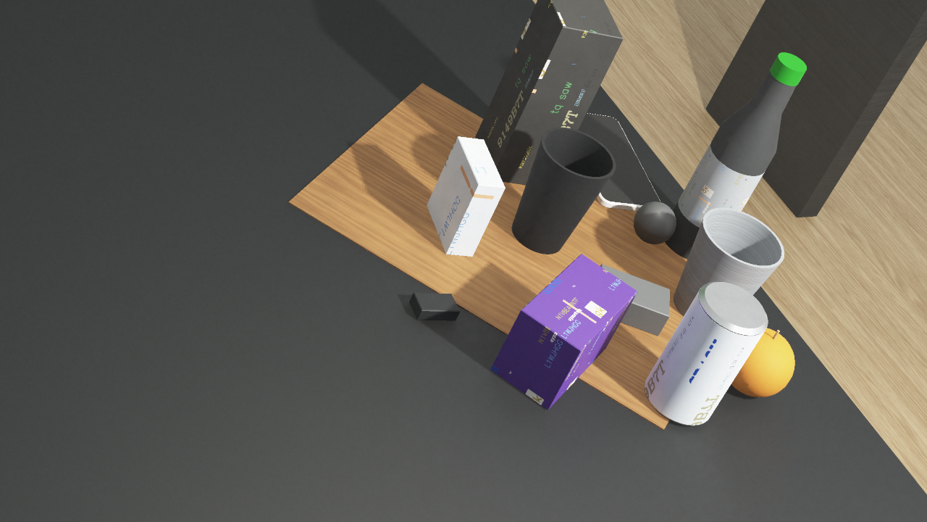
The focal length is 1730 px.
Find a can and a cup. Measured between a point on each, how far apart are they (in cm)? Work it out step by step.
Can: at (705, 353), depth ≈ 148.7 cm
Cup: at (722, 266), depth ≈ 161.0 cm
Difference across the image ≈ 8.1 cm
Depth difference = 161.0 - 148.7 = 12.3 cm
Distance = √(difference across the image² + depth difference²) = √(8.1² + 12.3²) = 14.7 cm
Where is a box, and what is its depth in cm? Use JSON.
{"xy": [563, 330], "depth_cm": 145.8}
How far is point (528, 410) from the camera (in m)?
1.482
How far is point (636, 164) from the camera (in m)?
1.830
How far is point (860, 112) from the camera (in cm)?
301.2
